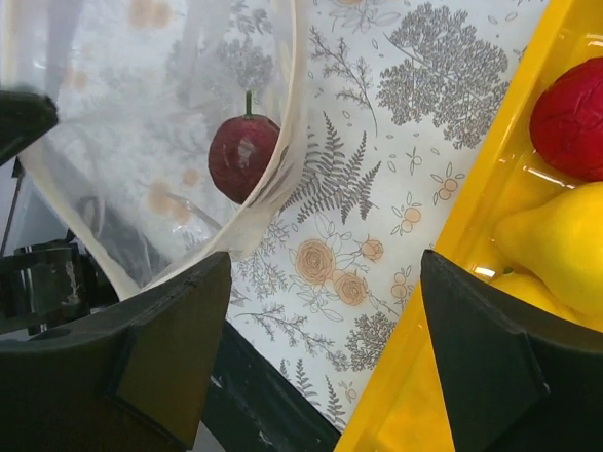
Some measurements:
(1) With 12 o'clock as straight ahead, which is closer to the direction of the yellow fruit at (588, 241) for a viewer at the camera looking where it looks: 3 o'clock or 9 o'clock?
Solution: 3 o'clock
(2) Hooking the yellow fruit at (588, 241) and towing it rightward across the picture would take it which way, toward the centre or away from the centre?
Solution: Away from the centre
